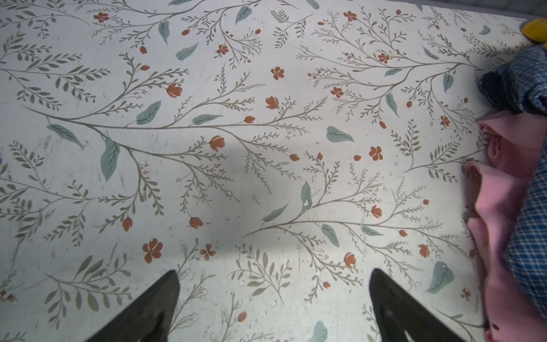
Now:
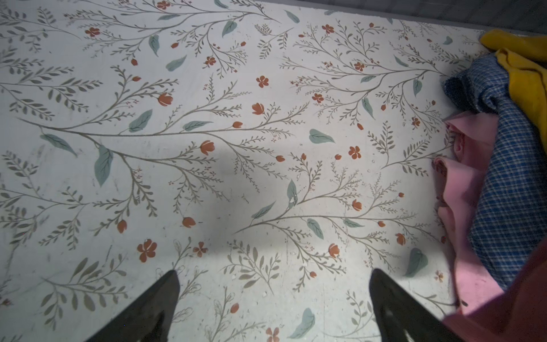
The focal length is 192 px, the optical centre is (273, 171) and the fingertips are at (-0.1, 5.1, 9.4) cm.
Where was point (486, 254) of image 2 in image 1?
[527, 277]
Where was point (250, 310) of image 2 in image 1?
[259, 319]
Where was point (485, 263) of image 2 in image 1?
[525, 286]
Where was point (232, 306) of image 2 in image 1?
[239, 314]
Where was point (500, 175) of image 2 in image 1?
out of view
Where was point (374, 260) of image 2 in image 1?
[393, 272]
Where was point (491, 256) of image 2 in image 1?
[533, 279]
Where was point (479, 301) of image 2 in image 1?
[512, 326]
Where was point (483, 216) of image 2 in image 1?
[525, 233]
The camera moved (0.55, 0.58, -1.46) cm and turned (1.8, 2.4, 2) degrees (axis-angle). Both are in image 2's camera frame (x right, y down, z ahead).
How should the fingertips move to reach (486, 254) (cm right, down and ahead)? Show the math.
Same point in image 1: (527, 277)
Lens distortion: small
Without the rotation = (527, 277) rotated by (-1.8, -2.4, -2) degrees = (513, 271)
Parallax in x = 513 - 486 = 27 px
Pixels from centre = 513 - 273 = 240 px
Depth = (focal length * move right - pixels from centre * move ahead) / parallax = (192 * 0.55 - 240 * (-1.46)) / 27 = (105.6 - (-350.4)) / 27 = 456 / 27 = 16.9 cm
Right of the camera: about 18.8 cm
Down from the camera: about 6.9 cm
Offset = (right, down, depth) - fingertips = (18.8, 6.9, 16.9) - (-0.1, 5.1, 9.4) = (18.9, 1.8, 7.5) cm
Between the fingers? no
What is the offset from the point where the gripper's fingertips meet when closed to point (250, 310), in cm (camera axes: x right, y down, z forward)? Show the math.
Same point in image 1: (259, 319)
Lens distortion: small
Without the rotation = (259, 319) rotated by (-1.8, -2.4, -2) degrees = (256, 330)
Parallax in y = 330 - 310 = 20 px
Pixels from centre = 330 - 171 = 159 px
Depth = (focal length * move down - pixels from centre * move ahead) / parallax = (192 * 0.58 - 159 * (-1.46)) / 20 = (111.36 - (-232.14)) / 20 = 343.5 / 20 = 17.2 cm
Right of the camera: about -2.0 cm
Down from the camera: about 11.7 cm
Offset = (right, down, depth) - fingertips = (-2.0, 11.7, 17.2) - (-0.1, 5.1, 9.4) = (-1.9, 6.6, 7.8) cm
Between the fingers? no
